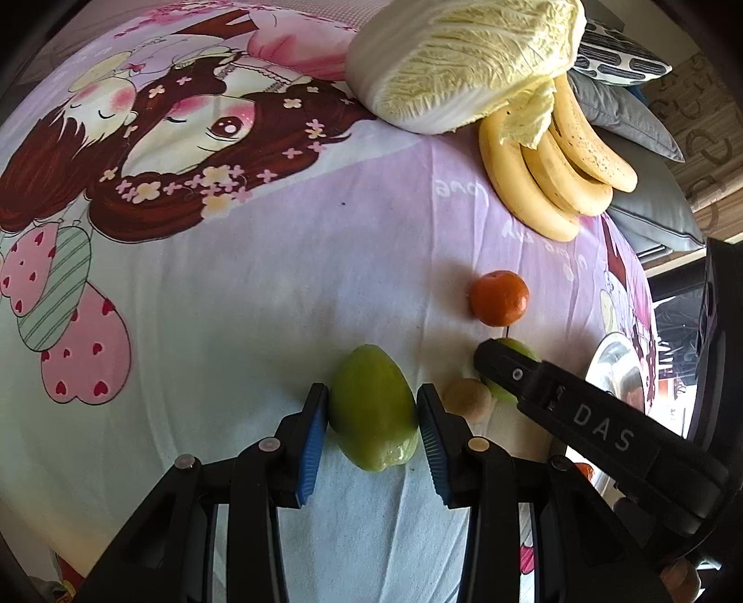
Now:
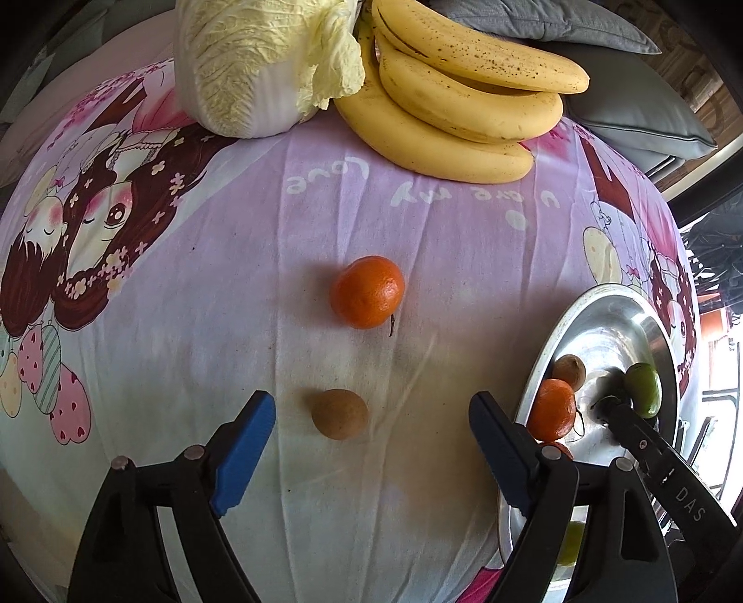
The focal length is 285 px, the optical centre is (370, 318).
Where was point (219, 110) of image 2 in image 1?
[403, 88]
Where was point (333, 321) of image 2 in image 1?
[468, 316]
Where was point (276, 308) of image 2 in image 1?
[428, 292]
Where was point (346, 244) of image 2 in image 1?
[477, 255]
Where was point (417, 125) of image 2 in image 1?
[532, 180]
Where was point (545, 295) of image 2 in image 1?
[578, 332]
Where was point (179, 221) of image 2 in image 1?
[323, 168]
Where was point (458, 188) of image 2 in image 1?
[536, 236]
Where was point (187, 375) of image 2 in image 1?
[323, 339]
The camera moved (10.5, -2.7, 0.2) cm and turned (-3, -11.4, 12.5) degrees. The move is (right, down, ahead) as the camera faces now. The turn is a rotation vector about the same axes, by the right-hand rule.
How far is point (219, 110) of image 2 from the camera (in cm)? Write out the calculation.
Same point in image 1: (403, 88)
Lens distortion: too large to triangulate
Depth ~ 12.0 cm
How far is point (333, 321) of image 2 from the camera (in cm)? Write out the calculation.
Same point in image 1: (468, 316)
Lens distortion: small
Corrected for the turn = (468, 316) rotated by (3, 11.4, -12.5) degrees = (532, 270)
Disparity in x = 532 - 333 = 199 px
Pixels from centre = 532 - 370 = 162 px
Depth = (focal length * move right - pixels from centre * move ahead) / disparity = (285 * 10.5 - 162 * 0.2) / 199 = (2992.5 - 32.4) / 199 = 2960.1 / 199 = 14.9 cm
